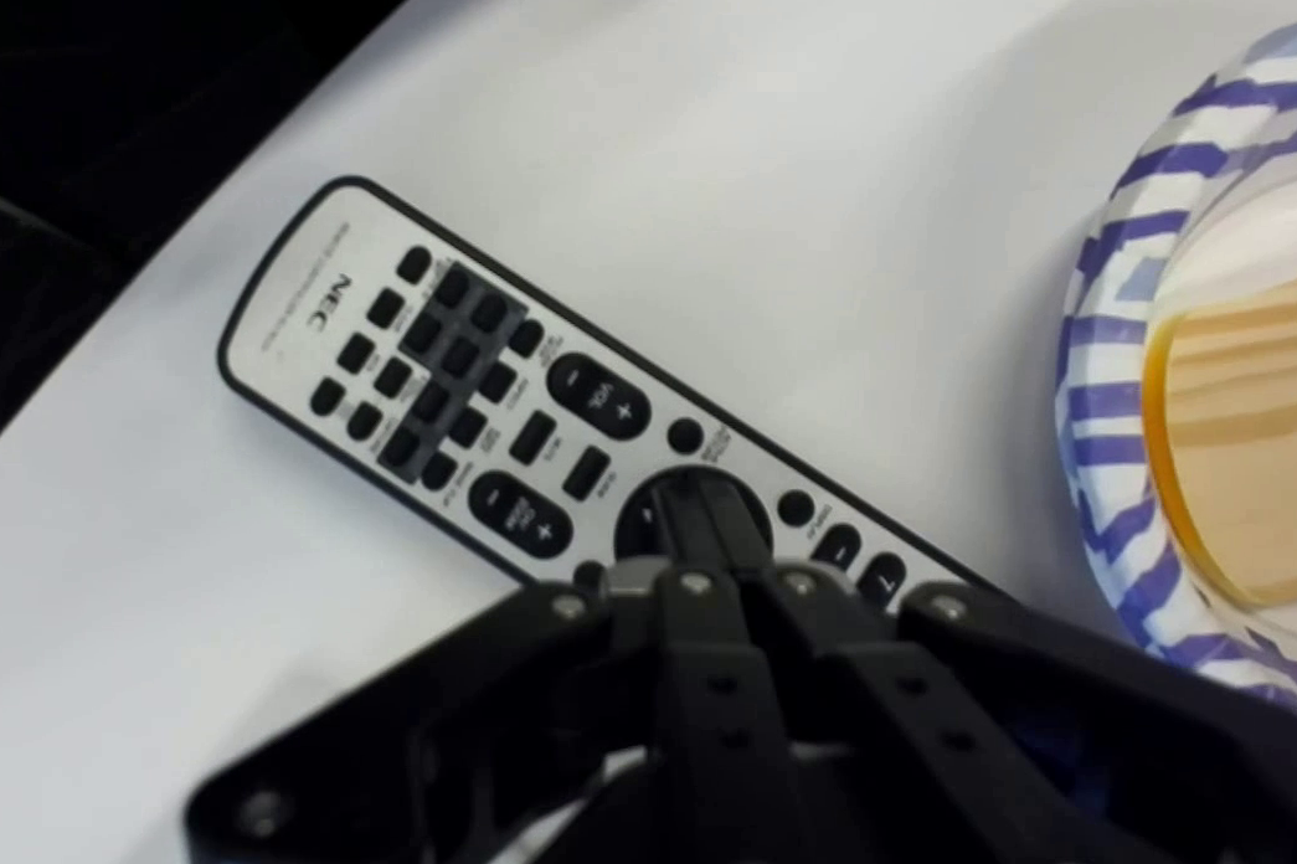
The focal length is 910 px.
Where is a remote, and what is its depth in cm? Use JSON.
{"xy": [505, 422], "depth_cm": 18.8}
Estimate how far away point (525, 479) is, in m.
0.187
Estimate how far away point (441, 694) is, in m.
0.102
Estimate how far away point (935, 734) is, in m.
0.090
